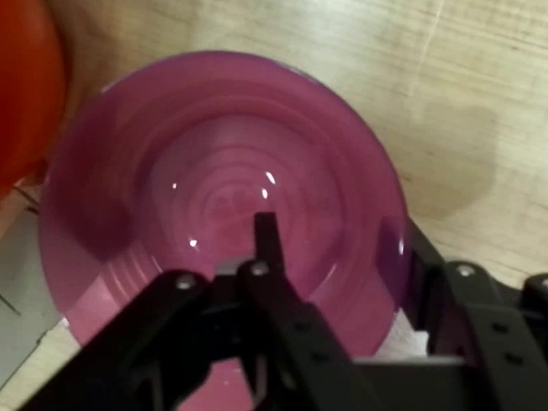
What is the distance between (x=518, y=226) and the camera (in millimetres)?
189

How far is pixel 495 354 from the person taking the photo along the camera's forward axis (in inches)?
3.57

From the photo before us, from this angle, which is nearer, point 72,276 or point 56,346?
point 72,276

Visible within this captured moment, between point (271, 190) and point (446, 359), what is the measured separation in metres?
0.097

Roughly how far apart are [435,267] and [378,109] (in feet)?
0.252

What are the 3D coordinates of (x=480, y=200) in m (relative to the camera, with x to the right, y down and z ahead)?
(0.078, -0.002, 0.189)

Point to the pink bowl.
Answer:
[231, 152]

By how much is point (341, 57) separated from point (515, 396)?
0.458 feet

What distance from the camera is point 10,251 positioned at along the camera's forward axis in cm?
22.2

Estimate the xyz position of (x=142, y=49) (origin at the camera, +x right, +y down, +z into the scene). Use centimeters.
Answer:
(-5.5, -6.5, 19.8)

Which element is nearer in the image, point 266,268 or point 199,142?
point 266,268

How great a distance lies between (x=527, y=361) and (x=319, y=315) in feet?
0.123

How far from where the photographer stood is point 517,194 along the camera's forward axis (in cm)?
18.7

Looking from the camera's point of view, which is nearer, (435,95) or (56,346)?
(435,95)

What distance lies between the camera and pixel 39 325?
228 millimetres

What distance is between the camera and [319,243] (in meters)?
0.183

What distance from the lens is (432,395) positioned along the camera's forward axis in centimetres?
8.9

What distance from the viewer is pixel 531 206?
18.7 cm
